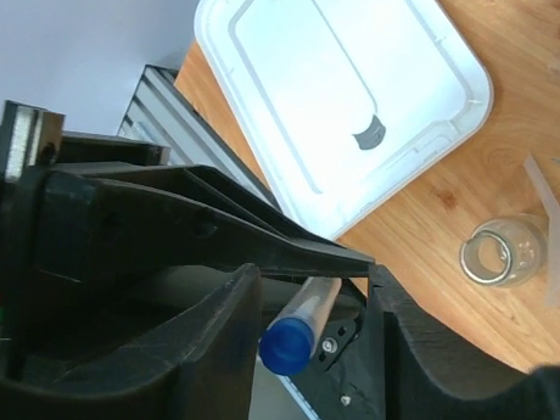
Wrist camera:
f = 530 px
### Pulled directly away from the camera, would the lid lead the way ahead of the tube?
Yes.

### If two balls were rolled at equal speed straight from the camera, one to the tube and one to the lid, which object would be hit later, the tube or the lid?
The lid.

